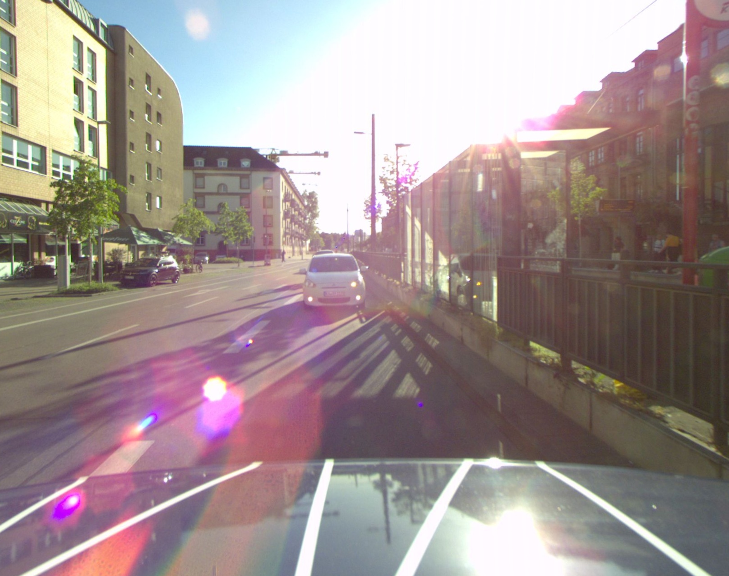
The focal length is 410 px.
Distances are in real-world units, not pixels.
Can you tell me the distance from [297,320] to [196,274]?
23901 mm

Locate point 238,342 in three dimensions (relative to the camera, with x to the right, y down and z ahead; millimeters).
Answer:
(-2452, 1028, 7772)

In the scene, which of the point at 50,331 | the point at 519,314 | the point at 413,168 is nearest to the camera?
the point at 519,314

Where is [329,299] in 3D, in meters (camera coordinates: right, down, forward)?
(-0.94, 0.27, 10.29)

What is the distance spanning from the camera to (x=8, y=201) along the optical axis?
2063cm

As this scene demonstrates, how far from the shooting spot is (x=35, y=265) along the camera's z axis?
75.8 ft

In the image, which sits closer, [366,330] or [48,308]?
[366,330]

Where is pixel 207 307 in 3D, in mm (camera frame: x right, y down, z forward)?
(-5075, 625, 12796)

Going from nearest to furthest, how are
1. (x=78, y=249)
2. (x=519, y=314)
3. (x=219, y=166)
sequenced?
(x=519, y=314) → (x=78, y=249) → (x=219, y=166)

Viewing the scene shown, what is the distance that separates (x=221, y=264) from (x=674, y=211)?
40.1 metres

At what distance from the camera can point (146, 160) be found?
34321mm

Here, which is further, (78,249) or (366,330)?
(78,249)

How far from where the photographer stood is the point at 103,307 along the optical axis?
1369 cm

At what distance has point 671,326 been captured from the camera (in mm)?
2599

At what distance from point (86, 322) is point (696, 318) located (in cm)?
1226

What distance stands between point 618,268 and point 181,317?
20.2m

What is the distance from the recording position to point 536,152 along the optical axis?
628cm

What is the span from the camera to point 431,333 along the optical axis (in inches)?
303

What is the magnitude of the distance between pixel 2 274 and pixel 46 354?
2016 centimetres

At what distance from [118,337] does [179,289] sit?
12.5 m

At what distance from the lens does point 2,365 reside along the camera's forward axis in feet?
20.9

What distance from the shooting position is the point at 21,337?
8.65 meters

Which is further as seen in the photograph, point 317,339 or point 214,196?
point 214,196
